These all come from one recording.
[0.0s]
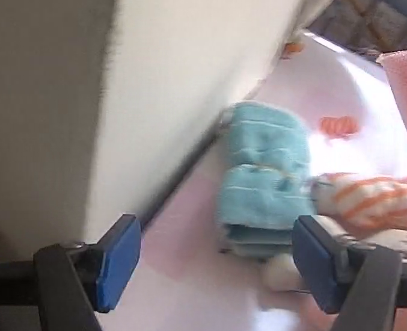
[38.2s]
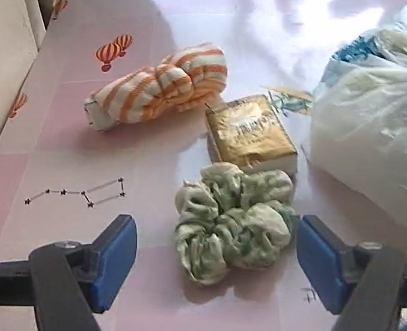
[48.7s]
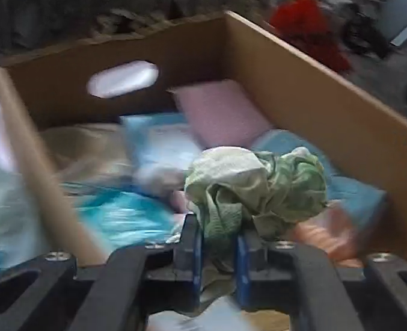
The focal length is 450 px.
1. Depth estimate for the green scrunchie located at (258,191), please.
around 131 millimetres
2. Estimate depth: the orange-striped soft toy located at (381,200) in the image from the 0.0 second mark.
around 331 millimetres
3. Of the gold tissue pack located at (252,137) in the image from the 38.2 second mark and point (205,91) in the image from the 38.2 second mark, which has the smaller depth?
the gold tissue pack located at (252,137) in the image from the 38.2 second mark
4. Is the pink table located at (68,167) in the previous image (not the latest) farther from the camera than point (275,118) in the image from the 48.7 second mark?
no
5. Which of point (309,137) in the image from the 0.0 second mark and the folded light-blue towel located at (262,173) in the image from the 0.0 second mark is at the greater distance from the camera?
point (309,137) in the image from the 0.0 second mark
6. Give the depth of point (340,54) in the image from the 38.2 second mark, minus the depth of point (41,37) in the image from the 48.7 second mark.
-1078 millimetres
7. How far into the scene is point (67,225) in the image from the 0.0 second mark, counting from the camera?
around 252 millimetres
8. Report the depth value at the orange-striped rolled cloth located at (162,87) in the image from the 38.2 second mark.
around 370 millimetres
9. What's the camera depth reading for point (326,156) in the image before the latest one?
around 317 millimetres
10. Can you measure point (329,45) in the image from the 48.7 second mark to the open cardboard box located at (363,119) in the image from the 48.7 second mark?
around 1271 millimetres
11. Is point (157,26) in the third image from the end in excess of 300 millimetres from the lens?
no
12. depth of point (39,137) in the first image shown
around 215 millimetres
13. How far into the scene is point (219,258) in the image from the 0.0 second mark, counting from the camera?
around 304 millimetres
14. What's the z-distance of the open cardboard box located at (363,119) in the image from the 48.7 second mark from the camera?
around 397 millimetres
